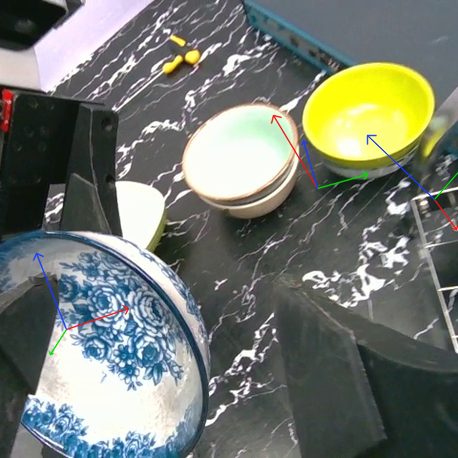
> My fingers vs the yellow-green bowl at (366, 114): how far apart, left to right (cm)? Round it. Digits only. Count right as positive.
20
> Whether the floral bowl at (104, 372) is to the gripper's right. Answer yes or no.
No.
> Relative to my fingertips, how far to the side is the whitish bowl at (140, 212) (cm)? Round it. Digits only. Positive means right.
-4
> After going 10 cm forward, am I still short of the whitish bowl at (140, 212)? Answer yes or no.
Yes.
